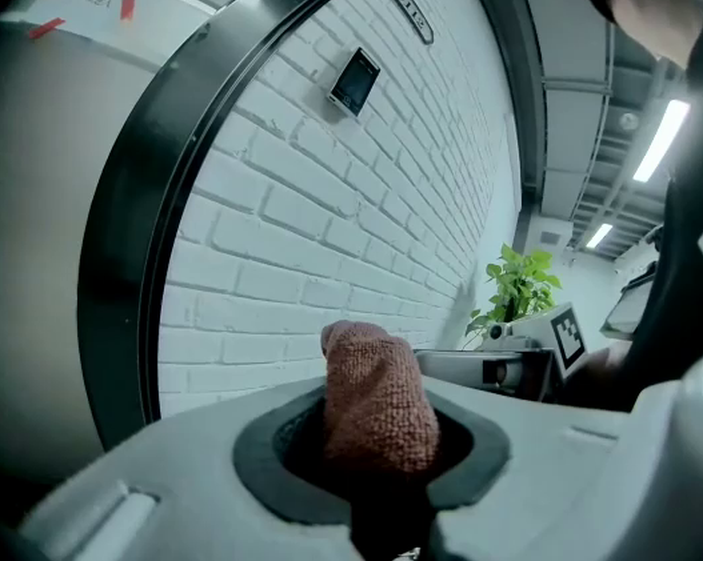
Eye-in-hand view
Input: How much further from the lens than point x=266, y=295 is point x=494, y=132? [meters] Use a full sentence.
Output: From the viewpoint, point x=494, y=132 is farther than point x=266, y=295 by approximately 0.619 m.
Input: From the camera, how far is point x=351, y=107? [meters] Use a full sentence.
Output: The camera sees point x=351, y=107 at a depth of 0.298 m.
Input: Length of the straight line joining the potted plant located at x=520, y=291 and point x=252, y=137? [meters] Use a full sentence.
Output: From the potted plant located at x=520, y=291 to point x=252, y=137 it is 1.472 m.
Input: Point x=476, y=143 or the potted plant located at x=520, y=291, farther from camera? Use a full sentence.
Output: From the camera's viewpoint, the farther of point x=476, y=143 and the potted plant located at x=520, y=291 is the potted plant located at x=520, y=291.
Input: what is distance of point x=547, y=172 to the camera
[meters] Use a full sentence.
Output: The distance between the lens and point x=547, y=172 is 1.661 m.
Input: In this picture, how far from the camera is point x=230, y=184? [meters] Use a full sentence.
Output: As far as I can tell, point x=230, y=184 is 0.249 m from the camera.
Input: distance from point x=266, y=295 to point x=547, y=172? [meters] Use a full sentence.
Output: The estimated distance from point x=547, y=172 to point x=266, y=295 is 3.221 m.
